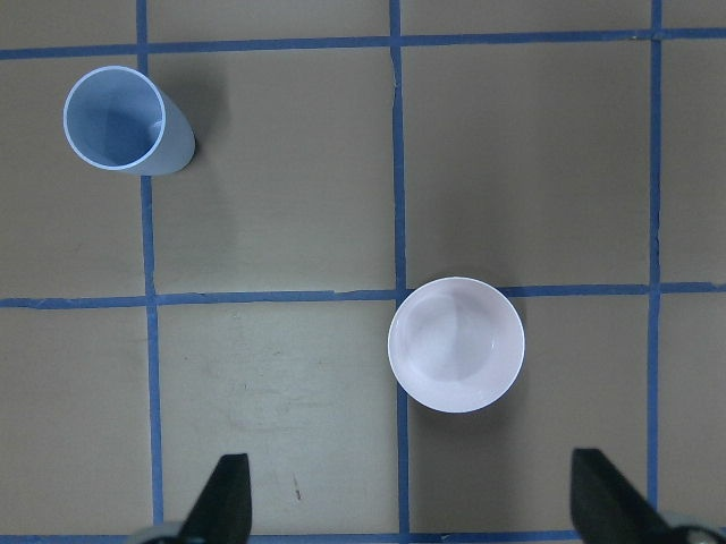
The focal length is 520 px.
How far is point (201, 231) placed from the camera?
505mm

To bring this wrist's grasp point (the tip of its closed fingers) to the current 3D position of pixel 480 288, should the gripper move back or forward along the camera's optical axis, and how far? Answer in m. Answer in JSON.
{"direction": "forward", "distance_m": 0.319}

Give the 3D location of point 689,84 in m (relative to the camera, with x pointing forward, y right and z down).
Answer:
(0.489, 0.301, -0.175)

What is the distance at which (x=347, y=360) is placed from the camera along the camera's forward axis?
1.661 ft

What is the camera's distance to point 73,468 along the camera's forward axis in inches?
20.29

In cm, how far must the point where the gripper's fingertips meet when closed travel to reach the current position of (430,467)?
37.6

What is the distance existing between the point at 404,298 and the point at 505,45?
0.26 m

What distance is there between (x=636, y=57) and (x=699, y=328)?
26.3 centimetres

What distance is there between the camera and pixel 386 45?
49.4 cm

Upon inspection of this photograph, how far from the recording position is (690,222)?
495 millimetres

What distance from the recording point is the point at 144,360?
51.0 centimetres

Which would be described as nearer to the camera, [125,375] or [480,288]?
[480,288]

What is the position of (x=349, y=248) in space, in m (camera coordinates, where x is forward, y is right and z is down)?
(0.502, -0.017, -0.021)

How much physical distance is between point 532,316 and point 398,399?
151 mm

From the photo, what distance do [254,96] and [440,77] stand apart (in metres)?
0.18

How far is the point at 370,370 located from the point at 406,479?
0.11 m

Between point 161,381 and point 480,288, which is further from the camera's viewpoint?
point 161,381

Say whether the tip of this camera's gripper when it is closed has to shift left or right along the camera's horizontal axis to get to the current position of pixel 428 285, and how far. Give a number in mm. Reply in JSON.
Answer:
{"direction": "right", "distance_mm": 43}

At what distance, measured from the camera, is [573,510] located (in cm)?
14.5

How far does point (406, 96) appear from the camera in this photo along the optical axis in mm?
495

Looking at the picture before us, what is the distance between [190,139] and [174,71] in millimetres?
78

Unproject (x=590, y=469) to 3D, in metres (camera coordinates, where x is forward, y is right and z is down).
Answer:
(0.133, 0.056, 0.051)

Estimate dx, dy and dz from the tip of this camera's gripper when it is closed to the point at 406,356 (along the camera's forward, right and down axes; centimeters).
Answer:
(34.1, 2.5, 2.3)

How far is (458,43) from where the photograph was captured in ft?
1.61
